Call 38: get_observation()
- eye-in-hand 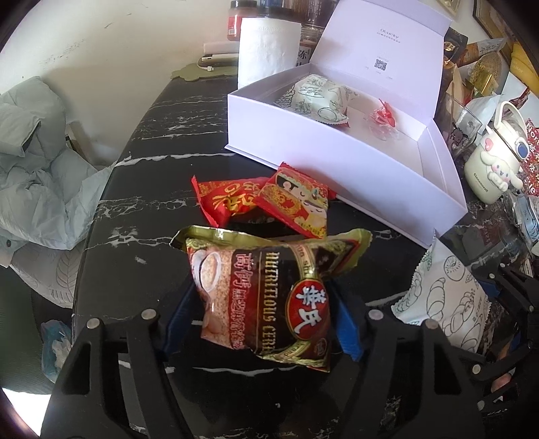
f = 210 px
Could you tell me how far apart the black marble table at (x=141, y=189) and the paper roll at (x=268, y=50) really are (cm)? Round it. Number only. 24
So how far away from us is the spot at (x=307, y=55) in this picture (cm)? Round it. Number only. 29
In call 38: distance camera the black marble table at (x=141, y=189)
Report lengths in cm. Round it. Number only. 16
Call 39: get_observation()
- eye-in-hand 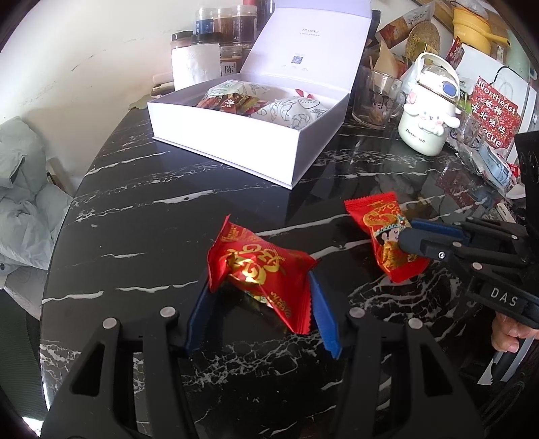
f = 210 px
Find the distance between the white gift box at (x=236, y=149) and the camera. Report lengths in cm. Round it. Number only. 20
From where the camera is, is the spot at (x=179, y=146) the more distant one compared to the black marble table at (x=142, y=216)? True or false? True
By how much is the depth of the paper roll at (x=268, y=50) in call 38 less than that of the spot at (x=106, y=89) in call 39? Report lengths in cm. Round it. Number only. 18
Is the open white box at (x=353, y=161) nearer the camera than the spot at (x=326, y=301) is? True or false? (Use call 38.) False
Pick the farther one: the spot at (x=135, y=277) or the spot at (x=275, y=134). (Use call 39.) spot at (x=275, y=134)
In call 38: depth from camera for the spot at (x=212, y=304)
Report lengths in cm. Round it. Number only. 8
